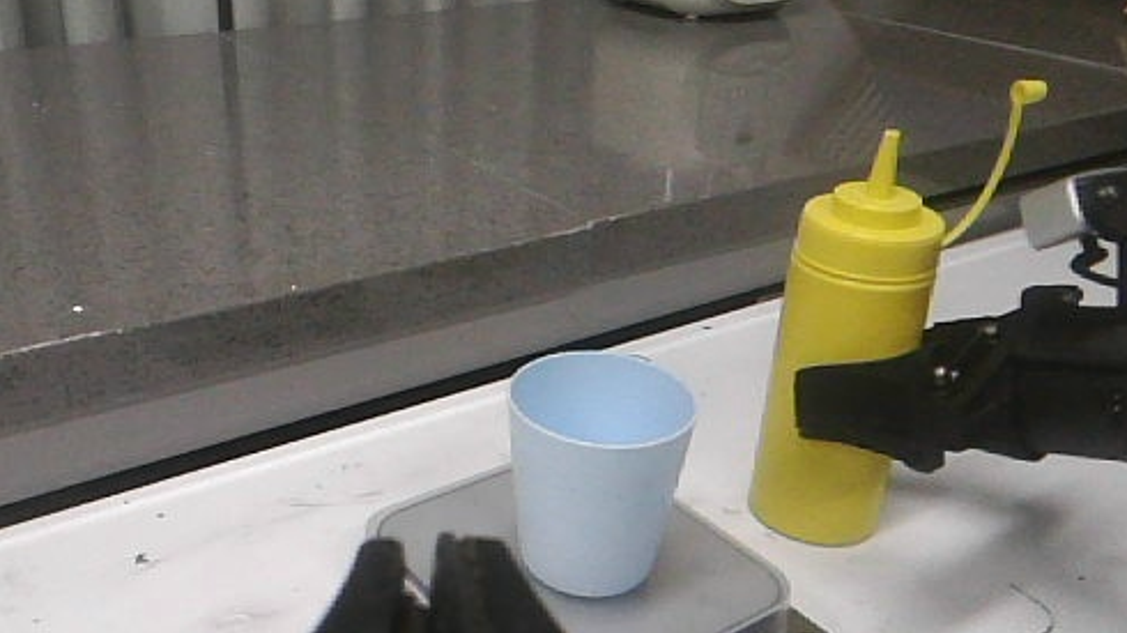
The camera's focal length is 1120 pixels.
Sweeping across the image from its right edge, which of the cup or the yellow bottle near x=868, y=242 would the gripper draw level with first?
the yellow bottle
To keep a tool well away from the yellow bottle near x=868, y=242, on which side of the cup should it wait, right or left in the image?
left
